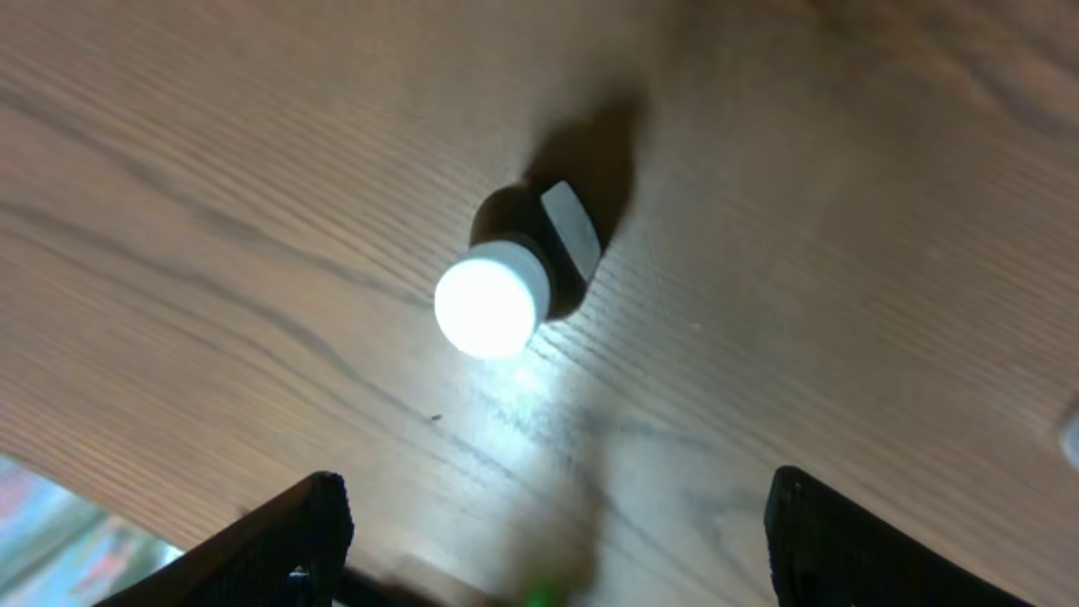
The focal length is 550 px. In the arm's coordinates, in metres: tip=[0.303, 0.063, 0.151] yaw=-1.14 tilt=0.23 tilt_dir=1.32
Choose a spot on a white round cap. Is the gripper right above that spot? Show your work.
White round cap: at (493, 292)
Spot straight below the gripper: (608, 270)
Offset right in the image: about -0.023 m
Offset up in the image: about 0.020 m (measured in the arm's xy plane; from this camera angle, the point appears below the landing spot)
Image right, in the arm's axes = (cos(yaw), sin(yaw)) = (cos(-1.14), sin(-1.14)) = (0.418, -0.909)
Image up, in the arm's axes = (-sin(yaw), cos(yaw)) = (0.909, 0.418)
Move = offset right * image right + offset up * image up = -0.023 * (0.418, -0.909) + 0.020 * (0.909, 0.418) = (0.009, 0.029) m
New position = tip + move = (0.303, 0.063) + (0.009, 0.029) = (0.312, 0.092) m
Distance to move = sqrt(0.009^2 + 0.029^2) = 0.030 m
Lined up (within 0.02 m)? 0.030 >= 0.02, so no
